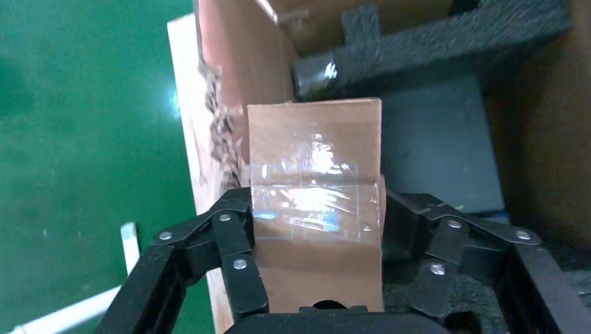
> From the viewpoint of this shot, is pixel (x=56, y=133) under 1000 mm away? Return a boolean.
True
> Find the depth of pixel (x=52, y=253). Measure in mm.
487 mm.
> Depth reading at pixel (x=115, y=146) (mm)?
441 mm.
> Between pixel (x=33, y=44) and pixel (x=12, y=207), how far is it (mm)?
270 mm.
> Give me the depth of pixel (x=12, y=207). Measure in mm.
506 mm.
